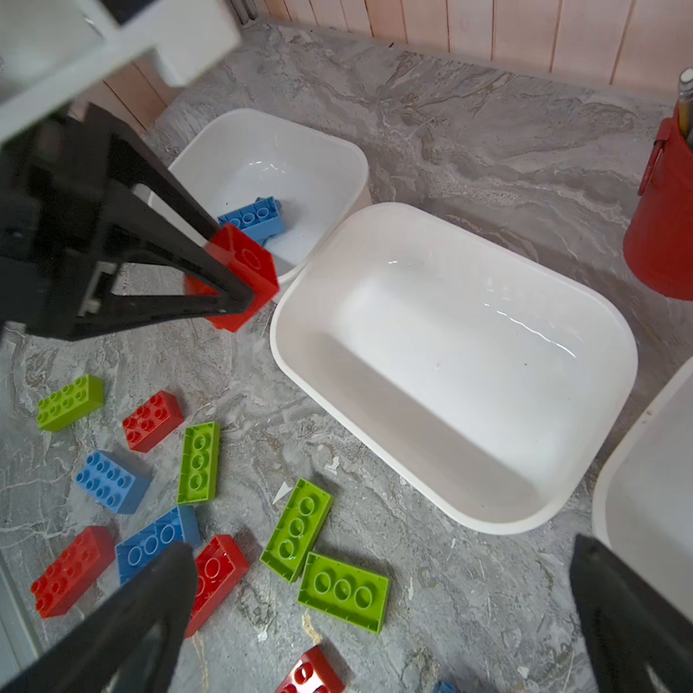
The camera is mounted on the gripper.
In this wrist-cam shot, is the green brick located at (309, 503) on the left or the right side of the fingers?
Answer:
left
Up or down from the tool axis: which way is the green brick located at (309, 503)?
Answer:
down
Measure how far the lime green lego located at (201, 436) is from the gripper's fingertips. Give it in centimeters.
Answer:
31.8
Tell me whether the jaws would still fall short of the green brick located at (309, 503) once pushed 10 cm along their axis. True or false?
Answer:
True
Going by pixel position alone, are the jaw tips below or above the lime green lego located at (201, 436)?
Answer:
Below
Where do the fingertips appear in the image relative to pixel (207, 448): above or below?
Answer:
Below
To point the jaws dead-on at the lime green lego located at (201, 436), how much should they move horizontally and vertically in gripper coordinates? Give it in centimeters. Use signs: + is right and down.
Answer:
[-17.5, 14.6]
